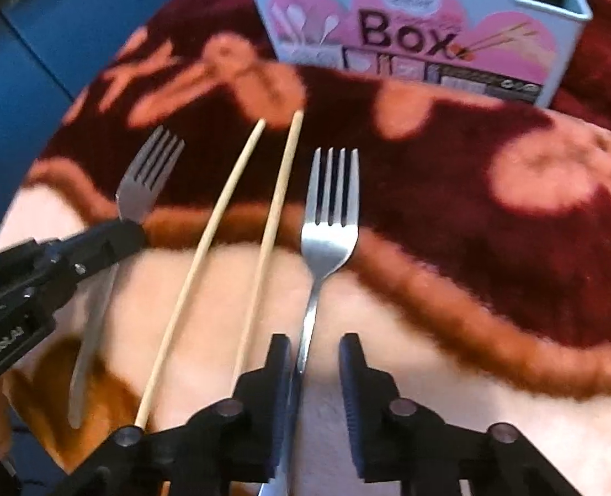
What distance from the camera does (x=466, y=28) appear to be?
12.9 cm

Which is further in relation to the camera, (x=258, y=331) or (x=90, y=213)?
(x=90, y=213)

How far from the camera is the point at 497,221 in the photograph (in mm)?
130

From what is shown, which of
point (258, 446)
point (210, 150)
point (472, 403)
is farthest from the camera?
point (210, 150)

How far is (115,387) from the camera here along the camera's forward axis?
137mm

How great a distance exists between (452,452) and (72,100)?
748 millimetres

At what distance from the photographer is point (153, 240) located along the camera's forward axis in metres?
0.165

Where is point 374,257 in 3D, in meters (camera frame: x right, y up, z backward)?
(0.028, -0.004, -0.137)

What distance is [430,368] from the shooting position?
114 mm

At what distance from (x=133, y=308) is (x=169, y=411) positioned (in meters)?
0.055

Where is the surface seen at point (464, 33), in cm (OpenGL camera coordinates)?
(8.0, 11.0, -13.3)

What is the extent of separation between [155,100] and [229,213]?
12.9 centimetres

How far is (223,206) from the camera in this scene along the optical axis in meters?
0.157

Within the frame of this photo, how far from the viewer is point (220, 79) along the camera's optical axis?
0.204 metres

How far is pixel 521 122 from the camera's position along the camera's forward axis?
147mm

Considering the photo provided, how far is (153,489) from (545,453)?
136mm

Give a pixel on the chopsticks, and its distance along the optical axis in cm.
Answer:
(272,222), 14.6 cm

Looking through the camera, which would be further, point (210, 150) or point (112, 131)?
point (112, 131)
